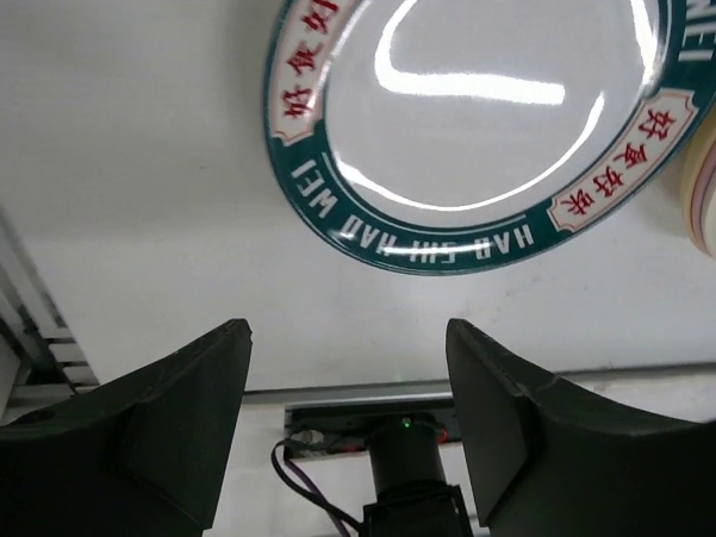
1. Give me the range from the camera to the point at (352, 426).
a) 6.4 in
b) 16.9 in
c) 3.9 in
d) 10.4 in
b
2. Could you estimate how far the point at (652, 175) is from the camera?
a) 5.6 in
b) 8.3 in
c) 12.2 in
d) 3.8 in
b
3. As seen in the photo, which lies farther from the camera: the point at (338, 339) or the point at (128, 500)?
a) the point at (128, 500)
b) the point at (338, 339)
b
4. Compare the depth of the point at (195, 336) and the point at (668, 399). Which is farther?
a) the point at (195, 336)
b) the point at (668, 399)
b
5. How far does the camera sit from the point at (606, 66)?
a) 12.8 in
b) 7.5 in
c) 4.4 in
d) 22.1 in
b
